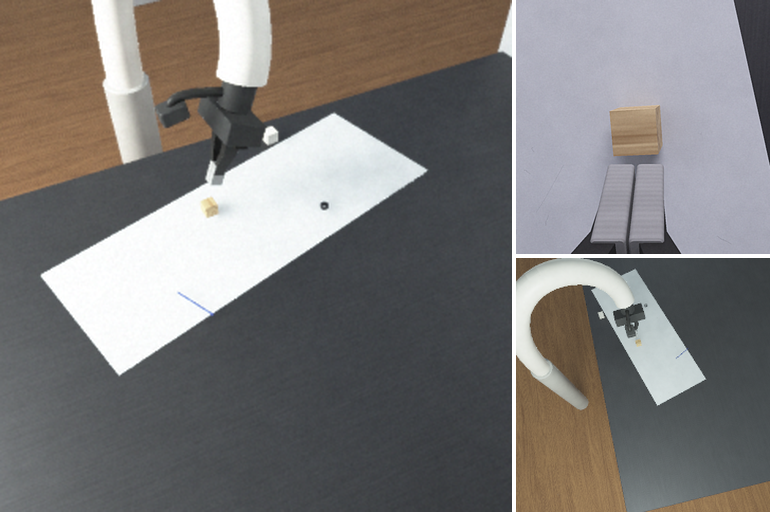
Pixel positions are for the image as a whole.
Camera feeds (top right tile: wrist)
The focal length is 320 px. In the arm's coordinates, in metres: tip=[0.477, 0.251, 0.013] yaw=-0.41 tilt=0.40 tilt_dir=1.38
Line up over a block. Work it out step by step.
Block: pixel (636, 130)
Where the gripper would land: (653, 154)
Offset right in the picture ≈ -0.005 m
Offset up in the picture ≈ 0.016 m
Picture right, in the arm's axes = (cos(yaw), sin(yaw)) = (cos(-0.41), sin(-0.41)) = (0.917, -0.399)
Picture up, in the arm's axes = (-sin(yaw), cos(yaw)) = (0.399, 0.917)
Move = offset right × picture right + offset up × picture up = -0.005 × (0.917, -0.399) + 0.016 × (0.399, 0.917) = (0.002, 0.017) m
Goal = tip + move = (0.477, 0.251) + (0.002, 0.017) = (0.479, 0.268) m
Distance to move = √(0.002² + 0.017²) = 0.017 m
Lined up before the move (within 0.02 m)? 0.017 < 0.02, so yes
